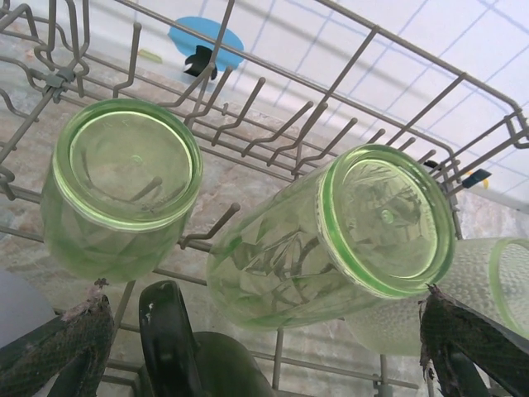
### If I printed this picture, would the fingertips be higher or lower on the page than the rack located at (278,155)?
lower

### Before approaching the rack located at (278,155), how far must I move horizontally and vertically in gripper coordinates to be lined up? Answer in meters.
right 0.014m, then down 0.051m

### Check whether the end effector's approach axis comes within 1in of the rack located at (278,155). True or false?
false

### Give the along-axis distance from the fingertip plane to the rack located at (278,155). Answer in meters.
~0.281m

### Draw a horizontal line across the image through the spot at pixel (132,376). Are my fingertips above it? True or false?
true

